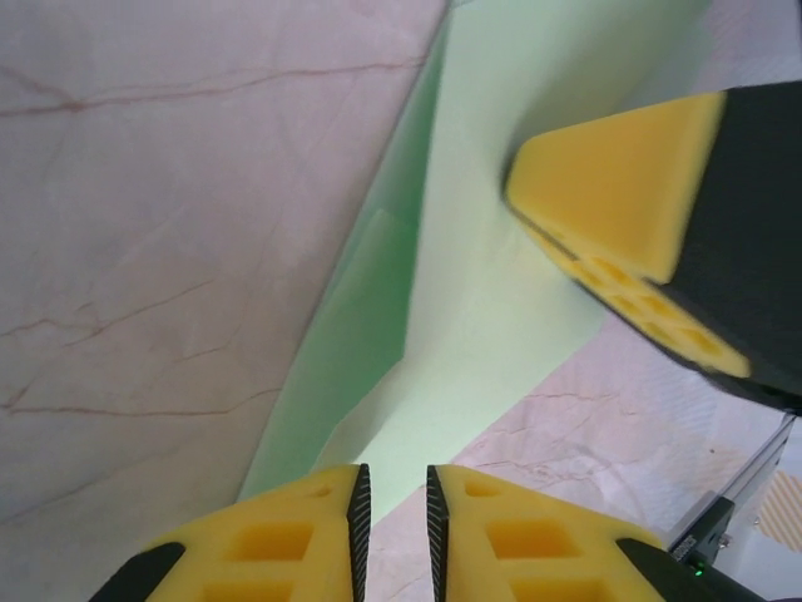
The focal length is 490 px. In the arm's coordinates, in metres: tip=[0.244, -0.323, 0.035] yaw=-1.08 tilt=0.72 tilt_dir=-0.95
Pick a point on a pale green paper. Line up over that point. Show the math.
Pale green paper: pixel (530, 68)
Where the gripper would land: (342, 444)
Offset right in the image ≈ 0.052 m
Offset up in the image ≈ 0.076 m
Image right, in the arm's axes = (cos(yaw), sin(yaw)) = (cos(-1.08), sin(-1.08)) = (0.471, -0.882)
Image up, in the arm's axes = (-sin(yaw), cos(yaw)) = (0.882, 0.471)
Move = offset right × image right + offset up × image up = 0.052 × (0.471, -0.882) + 0.076 × (0.882, 0.471) = (0.092, -0.010) m
Goal = tip + move = (0.244, -0.323) + (0.092, -0.010) = (0.336, -0.333) m
Distance to move = √(0.092² + (-0.010)²) = 0.093 m
Already lined up (within 0.02 m)? 0.093 ≥ 0.02, so no
